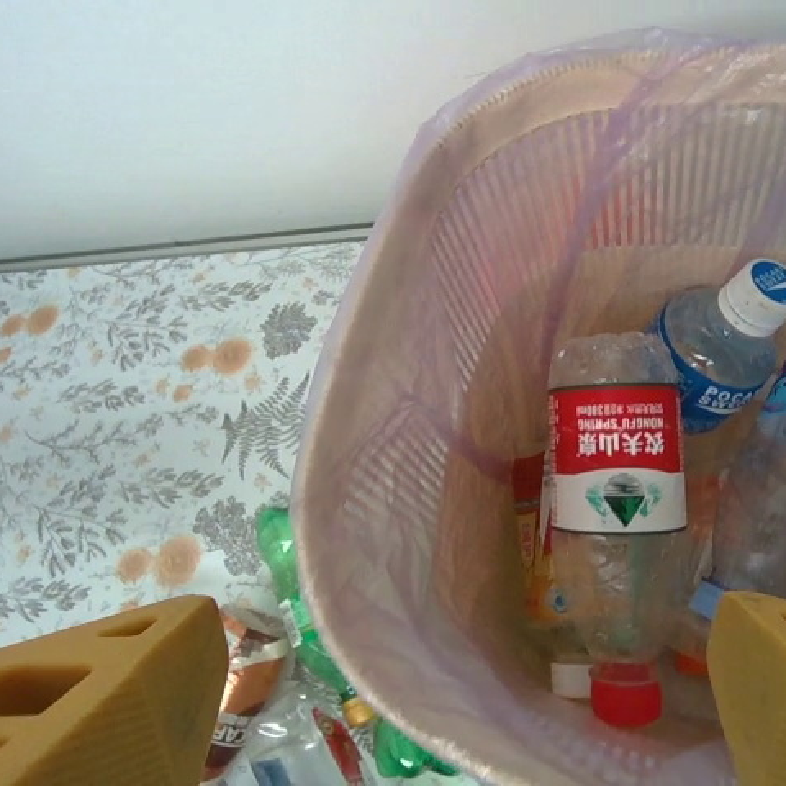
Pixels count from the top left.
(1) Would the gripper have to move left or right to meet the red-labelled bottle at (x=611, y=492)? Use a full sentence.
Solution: Relative to the gripper, the red-labelled bottle at (x=611, y=492) is on the right.
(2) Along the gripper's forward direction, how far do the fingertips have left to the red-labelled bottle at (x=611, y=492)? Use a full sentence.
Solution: The approach depth from the fingertips to the red-labelled bottle at (x=611, y=492) is about 16.1 centimeters.
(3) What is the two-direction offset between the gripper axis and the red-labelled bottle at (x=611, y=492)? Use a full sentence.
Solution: The gripper should go 6.3 centimeters to the right and 8.9 centimeters down.
